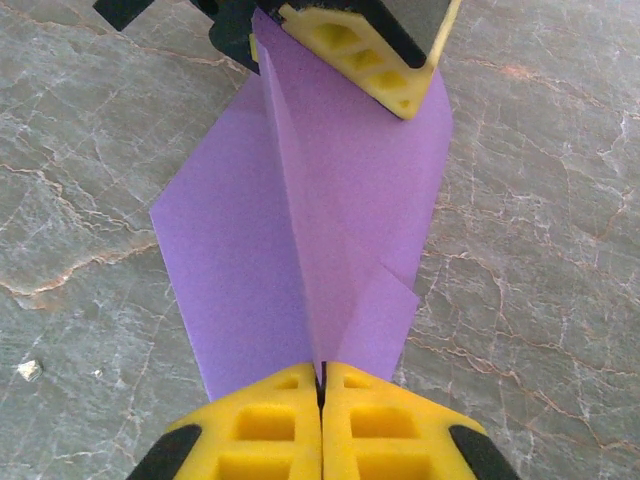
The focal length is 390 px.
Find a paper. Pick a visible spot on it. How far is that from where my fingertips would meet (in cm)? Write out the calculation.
Where the fingertips would meet: pixel (325, 383), depth ≈ 9.3 cm
Paper: pixel (292, 222), depth ≈ 12.9 cm
Ahead = object depth − fingertip depth = 12.9 − 9.3 = 3.6 cm
Right of the fingertips ≈ -1.1 cm
Down from the fingertips ≈ -4.0 cm
Distance = √(ahead² + right² + down²) = √(3.6² + (-1.1)² + (-4.0)²) = 5.5 cm
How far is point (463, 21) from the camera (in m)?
0.23
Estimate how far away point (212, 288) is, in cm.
12.5
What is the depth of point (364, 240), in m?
0.13
